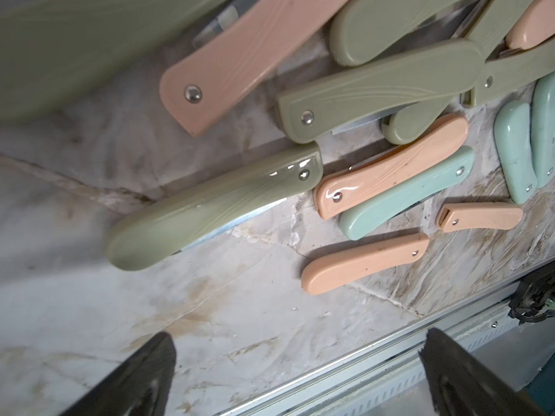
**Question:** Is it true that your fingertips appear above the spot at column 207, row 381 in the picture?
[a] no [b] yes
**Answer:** [b]

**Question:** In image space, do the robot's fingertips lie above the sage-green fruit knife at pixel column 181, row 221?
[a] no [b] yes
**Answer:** [a]

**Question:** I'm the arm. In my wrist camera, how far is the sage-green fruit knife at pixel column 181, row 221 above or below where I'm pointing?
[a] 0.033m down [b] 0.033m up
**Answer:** [b]

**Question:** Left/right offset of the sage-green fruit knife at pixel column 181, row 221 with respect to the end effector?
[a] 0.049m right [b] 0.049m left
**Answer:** [b]

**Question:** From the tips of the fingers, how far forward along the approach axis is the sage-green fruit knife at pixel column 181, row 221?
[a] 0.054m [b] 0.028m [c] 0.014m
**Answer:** [b]

